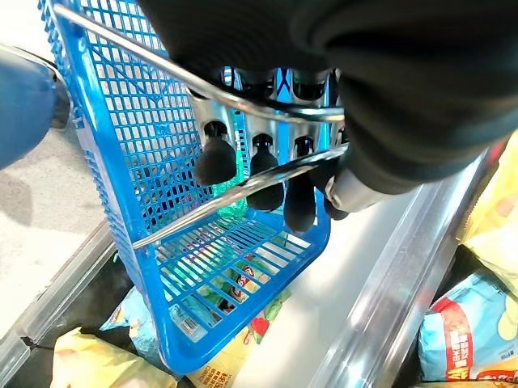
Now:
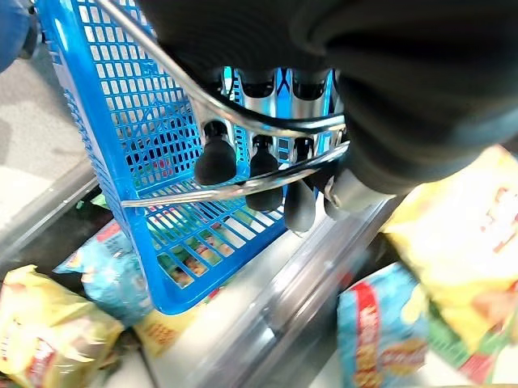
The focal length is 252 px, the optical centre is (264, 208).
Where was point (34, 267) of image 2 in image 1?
[79, 329]
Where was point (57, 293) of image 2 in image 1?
[106, 353]
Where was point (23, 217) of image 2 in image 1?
[63, 280]
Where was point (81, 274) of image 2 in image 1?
[127, 328]
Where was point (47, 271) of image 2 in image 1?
[94, 330]
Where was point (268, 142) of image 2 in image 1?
on the gripper
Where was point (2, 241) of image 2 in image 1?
[45, 306]
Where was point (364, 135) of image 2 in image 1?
on the gripper
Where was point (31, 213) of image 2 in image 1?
[70, 274]
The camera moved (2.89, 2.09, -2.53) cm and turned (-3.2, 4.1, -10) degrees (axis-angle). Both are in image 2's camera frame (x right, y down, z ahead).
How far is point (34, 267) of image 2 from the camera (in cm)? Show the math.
In image 1: (79, 329)
Lens distortion: small
Corrected for the turn = (79, 329) rotated by (3.2, -4.1, 10) degrees = (36, 282)
Disparity in y = 282 - 267 = 15 px
Pixels from centre = 282 - 208 = 74 px
Depth = (focal length × move down - pixels from centre × move ahead) / disparity = (252 × 2.09 - 74 × (-2.53)) / 15 = (526.68 - (-187.22)) / 15 = 713.9 / 15 = 47.6 cm
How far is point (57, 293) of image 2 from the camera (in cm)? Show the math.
In image 1: (106, 353)
Lens distortion: small
Corrected for the turn = (106, 353) rotated by (3.2, -4.1, 10) degrees = (62, 310)
Disparity in y = 310 - 293 = 17 px
Pixels from centre = 310 - 208 = 102 px
Depth = (focal length × move down - pixels from centre × move ahead) / disparity = (252 × 2.09 - 102 × (-2.53)) / 17 = (526.68 - (-258.06)) / 17 = 784.74 / 17 = 46.2 cm
